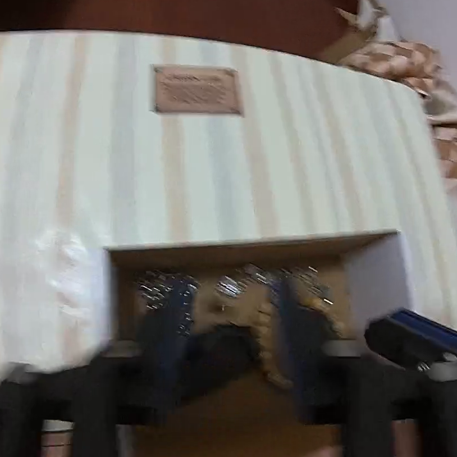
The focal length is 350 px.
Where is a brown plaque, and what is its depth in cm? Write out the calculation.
Position in the image: (183, 90)
Endpoints: (154, 89), (239, 91)
Size in the image = sqrt((239 - 154)**2 + (91 - 89)**2) = 85 px
Physical size ~ 7.2 cm
Depth = focal length * physical size / size in the image = 350 * 7.2 / 85 = 29.6 cm
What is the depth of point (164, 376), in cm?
7.9
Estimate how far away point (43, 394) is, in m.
0.065
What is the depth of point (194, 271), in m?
0.221
